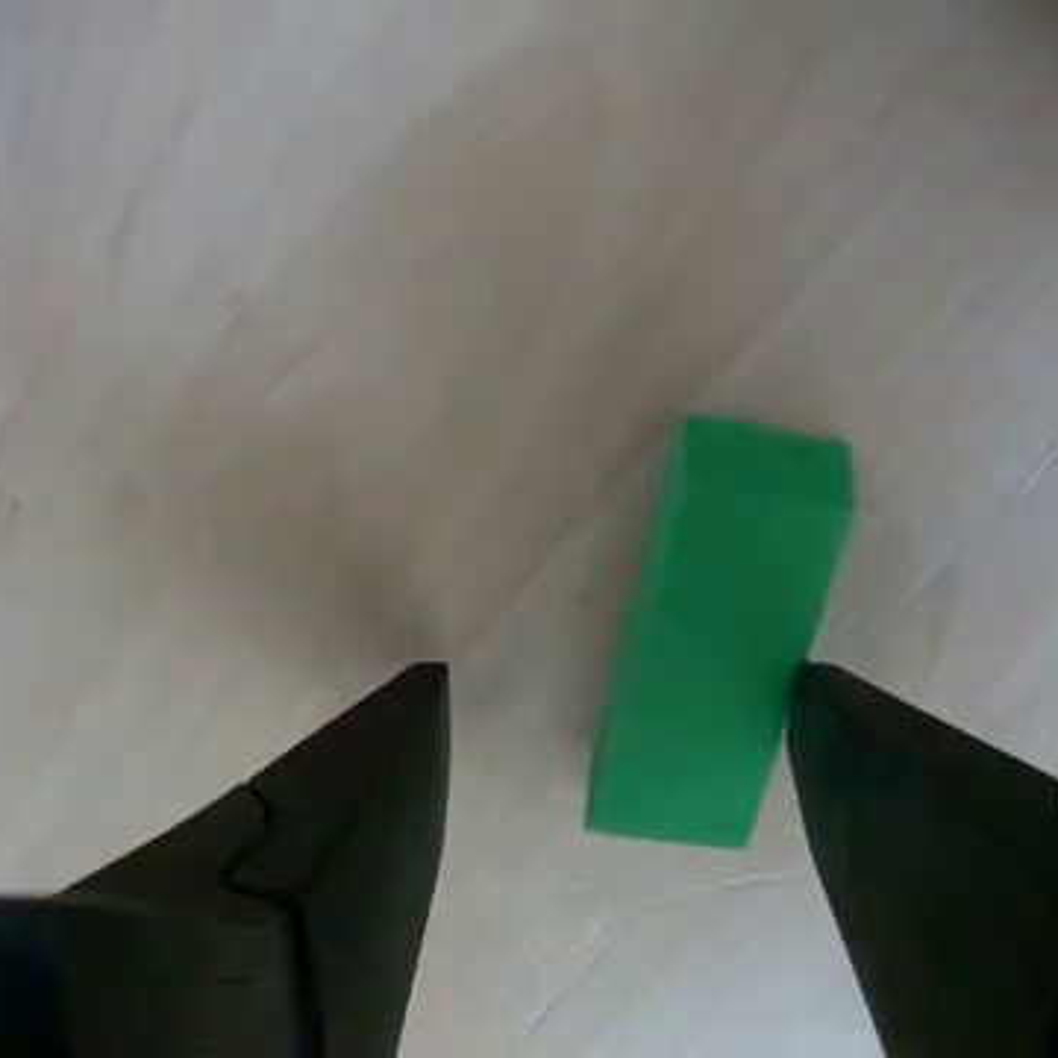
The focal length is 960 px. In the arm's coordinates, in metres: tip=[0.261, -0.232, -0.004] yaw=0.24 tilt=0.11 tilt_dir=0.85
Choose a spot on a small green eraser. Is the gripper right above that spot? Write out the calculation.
Small green eraser: pixel (721, 630)
Going straight down, the gripper lands at: (595, 705)
Error right in the picture ≈ 0.012 m
Error up in the picture ≈ 0.010 m
Picture right, in the arm's axes = (cos(yaw), sin(yaw)) = (cos(0.24), sin(0.24)) = (0.971, 0.238)
Picture up, in the arm's axes = (-sin(yaw), cos(yaw)) = (-0.238, 0.971)
Move = error right * picture right + error up * picture up = 0.012 * (0.971, 0.238) + 0.010 * (-0.238, 0.971) = (0.009, 0.013) m
Goal = tip + move = (0.261, -0.232) + (0.009, 0.013) = (0.270, -0.219) m
Distance to move = sqrt(0.009^2 + 0.013^2) = 0.016 m
Lined up (within 0.02 m)? 0.016 < 0.02, so yes
